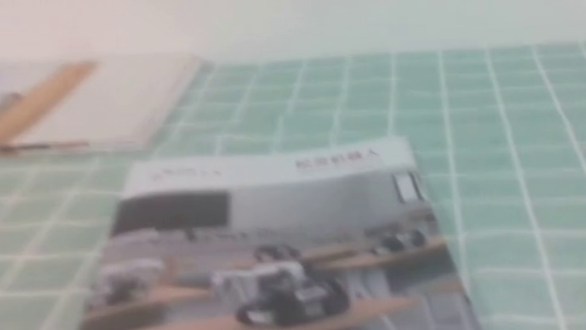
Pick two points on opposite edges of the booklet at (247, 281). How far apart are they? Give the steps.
Actual size: about 21.4 cm
Endpoints: (94, 281), (461, 281)
Size in the image = 461 - 94 = 367 px
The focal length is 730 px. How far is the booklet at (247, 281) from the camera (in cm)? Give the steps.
Depth = focal length * actual size / size in the image = 730 * 21.4 / 367 = 42.6 cm
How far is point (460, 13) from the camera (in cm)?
75.6
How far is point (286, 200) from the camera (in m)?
0.506
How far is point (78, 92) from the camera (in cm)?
74.4
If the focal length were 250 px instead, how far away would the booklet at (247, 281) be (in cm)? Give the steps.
Depth = focal length * actual size / size in the image = 250 * 21.4 / 367 = 14.6 cm
